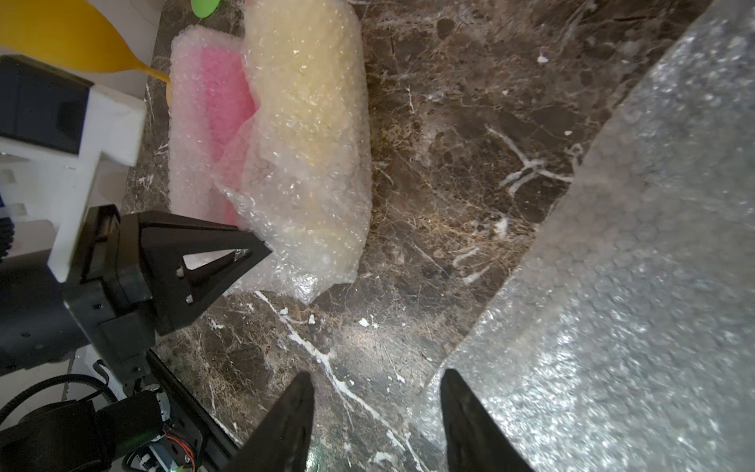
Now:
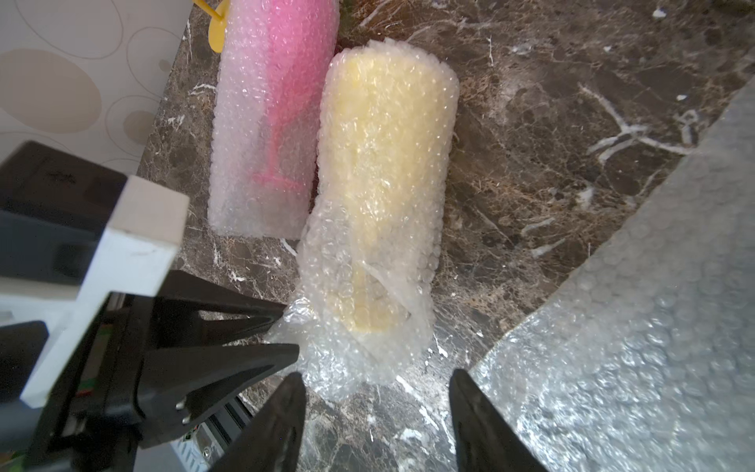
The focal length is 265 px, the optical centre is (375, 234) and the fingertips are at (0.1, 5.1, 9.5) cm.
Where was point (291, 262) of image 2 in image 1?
[263, 307]
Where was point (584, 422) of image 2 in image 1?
[518, 432]
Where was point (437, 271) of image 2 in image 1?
[388, 304]
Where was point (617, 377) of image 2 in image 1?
[539, 389]
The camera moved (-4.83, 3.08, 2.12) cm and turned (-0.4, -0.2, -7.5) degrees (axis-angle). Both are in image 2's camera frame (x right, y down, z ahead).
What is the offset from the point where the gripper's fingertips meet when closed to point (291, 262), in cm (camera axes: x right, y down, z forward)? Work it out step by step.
Same point in image 1: (263, 307)
Lens distortion: small
With the camera's turn undone = (263, 307) rotated by (0.4, 0.2, 7.5) degrees = (256, 290)
Disparity in x = 256 - 291 = -35 px
Pixels from centre = 256 - 375 = -119 px
Depth = (focal length · move right - pixels from centre · move ahead) / disparity = (265 · (-4.83) - (-119) · 2.12) / (-35) = (-1279.95 - (-252.28)) / (-35) = -1027.67 / (-35) = 29.4 cm
Right of the camera ≈ -9.3 cm
Down from the camera ≈ 2.9 cm
From the fingertips = (right, down, depth) - fingertips = (-9.3, 2.9, 29.4) - (0.1, 5.1, 9.5) = (-9.4, -2.2, 19.9) cm
Between the fingers? no
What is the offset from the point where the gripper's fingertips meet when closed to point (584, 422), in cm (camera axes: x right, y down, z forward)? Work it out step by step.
Same point in image 1: (518, 432)
Lens distortion: small
With the camera's turn undone = (518, 432) rotated by (0.4, 0.2, 7.5) degrees = (492, 446)
Disparity in x = 492 - 584 = -92 px
Pixels from centre = 492 - 375 = 117 px
Depth = (focal length · move right - pixels from centre · move ahead) / disparity = (265 · (-4.83) - 117 · 2.12) / (-92) = (-1279.95 - 248.04) / (-92) = -1527.99 / (-92) = 16.6 cm
Right of the camera ≈ 13.2 cm
Down from the camera ≈ 11.0 cm
From the fingertips = (right, down, depth) - fingertips = (13.2, 11.0, 16.6) - (0.1, 5.1, 9.5) = (13.1, 5.9, 7.1) cm
Between the fingers? no
